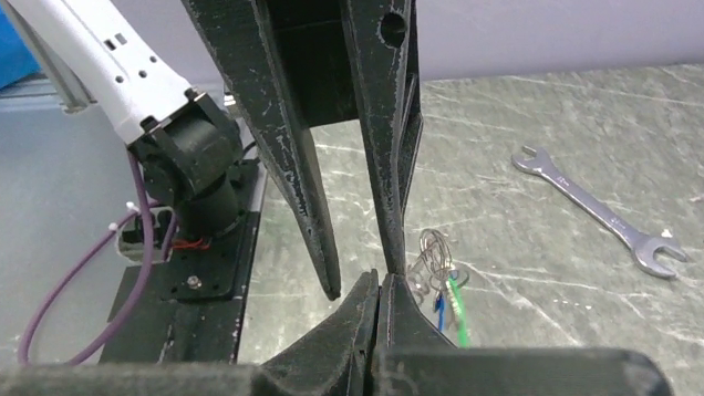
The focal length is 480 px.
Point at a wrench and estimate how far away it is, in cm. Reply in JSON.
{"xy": [534, 164], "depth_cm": 57.6}
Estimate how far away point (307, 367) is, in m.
0.08
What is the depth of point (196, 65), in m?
0.70
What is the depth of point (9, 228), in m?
0.53
